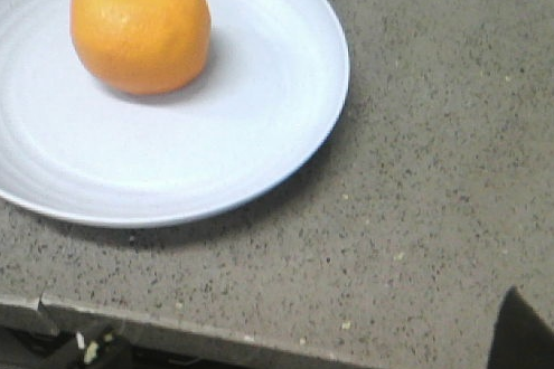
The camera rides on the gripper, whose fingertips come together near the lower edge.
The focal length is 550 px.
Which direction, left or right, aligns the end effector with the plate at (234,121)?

left

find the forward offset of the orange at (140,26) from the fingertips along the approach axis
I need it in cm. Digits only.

19

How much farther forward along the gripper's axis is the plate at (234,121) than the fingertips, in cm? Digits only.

22

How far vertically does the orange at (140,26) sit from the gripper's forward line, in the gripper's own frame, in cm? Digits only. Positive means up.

6

